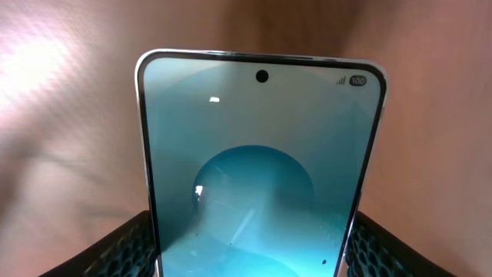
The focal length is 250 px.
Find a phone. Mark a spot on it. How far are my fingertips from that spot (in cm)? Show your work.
Where the fingertips would meet: pixel (245, 227), depth ≈ 9.5 cm
Phone: pixel (260, 121), depth ≈ 7.5 cm
Ahead = object depth - fingertip depth = 7.5 - 9.5 = -2.0 cm
Right of the fingertips ≈ 0.5 cm
Down from the fingertips ≈ -3.9 cm
Total distance = √(ahead² + right² + down²) = √((-2.0)² + 0.5² + (-3.9)²) = 4.4 cm
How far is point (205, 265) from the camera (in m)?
0.09
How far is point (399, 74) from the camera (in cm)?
25.1
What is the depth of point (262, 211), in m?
0.09
